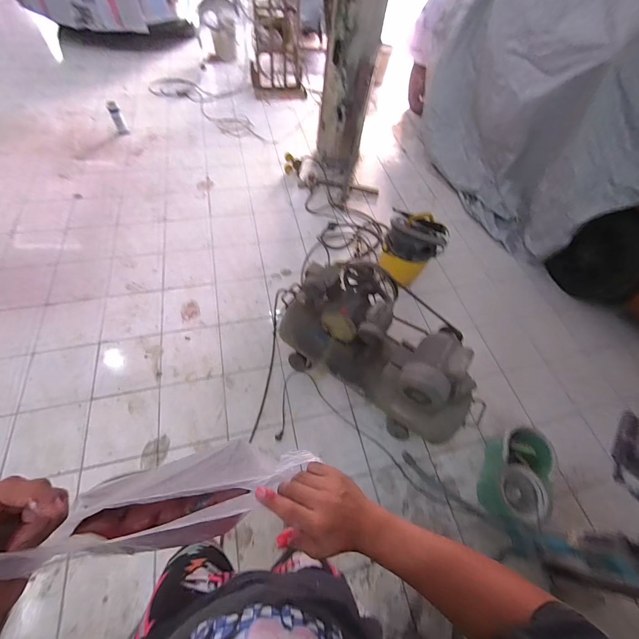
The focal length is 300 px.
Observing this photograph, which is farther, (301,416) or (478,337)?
(478,337)

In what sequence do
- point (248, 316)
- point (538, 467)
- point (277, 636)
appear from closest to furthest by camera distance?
point (277, 636) → point (538, 467) → point (248, 316)

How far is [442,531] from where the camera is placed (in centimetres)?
129.8

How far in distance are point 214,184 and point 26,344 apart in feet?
5.53

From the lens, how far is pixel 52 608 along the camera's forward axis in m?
1.06

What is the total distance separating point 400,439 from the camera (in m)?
1.45

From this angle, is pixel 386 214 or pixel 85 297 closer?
pixel 85 297

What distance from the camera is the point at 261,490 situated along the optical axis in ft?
1.12

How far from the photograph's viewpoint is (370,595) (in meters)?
1.17

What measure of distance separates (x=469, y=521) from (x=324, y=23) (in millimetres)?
3086

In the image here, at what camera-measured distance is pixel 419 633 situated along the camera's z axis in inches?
43.74

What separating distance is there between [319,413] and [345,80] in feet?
7.26

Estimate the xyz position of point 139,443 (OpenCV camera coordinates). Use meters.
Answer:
(-0.819, 0.564, 1.352)

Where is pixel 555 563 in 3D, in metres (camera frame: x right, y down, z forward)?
(1.033, 1.064, 1.294)

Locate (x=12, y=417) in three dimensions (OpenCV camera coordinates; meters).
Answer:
(-1.443, 0.460, 1.391)

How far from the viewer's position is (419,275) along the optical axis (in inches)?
76.07

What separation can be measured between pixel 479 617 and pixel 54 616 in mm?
1529

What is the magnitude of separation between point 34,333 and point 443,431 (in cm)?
212.0

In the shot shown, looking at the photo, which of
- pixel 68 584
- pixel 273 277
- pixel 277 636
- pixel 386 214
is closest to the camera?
pixel 277 636

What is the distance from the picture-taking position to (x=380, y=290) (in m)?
1.15

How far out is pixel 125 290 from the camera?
6.005ft

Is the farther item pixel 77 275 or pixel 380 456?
pixel 77 275

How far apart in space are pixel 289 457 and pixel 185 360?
1.37m
